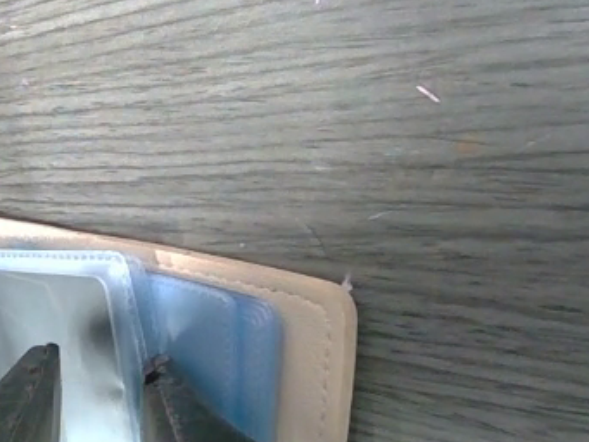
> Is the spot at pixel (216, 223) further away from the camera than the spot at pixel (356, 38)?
Yep
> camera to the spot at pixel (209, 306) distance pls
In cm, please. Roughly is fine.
14 centimeters
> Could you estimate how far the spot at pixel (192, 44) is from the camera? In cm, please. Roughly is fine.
13 centimeters
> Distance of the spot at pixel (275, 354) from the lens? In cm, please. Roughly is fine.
13 centimeters
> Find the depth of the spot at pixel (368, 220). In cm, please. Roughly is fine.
12 centimeters
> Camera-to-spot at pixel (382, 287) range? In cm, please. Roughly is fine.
12 centimeters
